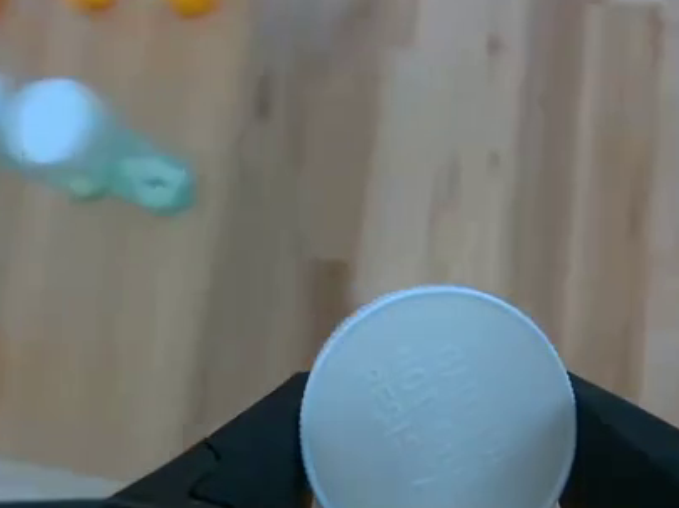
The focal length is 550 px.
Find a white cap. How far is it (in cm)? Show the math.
Pixel: (440, 413)
Edge pixels: (300, 429), (575, 429)
Size in the image = 575 - 300 = 275 px
Actual size ≈ 4.4 cm
Depth = focal length · actual size / size in the image = 550 · 4.4 / 275 = 8.8 cm
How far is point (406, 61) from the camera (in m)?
0.364
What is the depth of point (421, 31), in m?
0.365
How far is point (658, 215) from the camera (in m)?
0.321
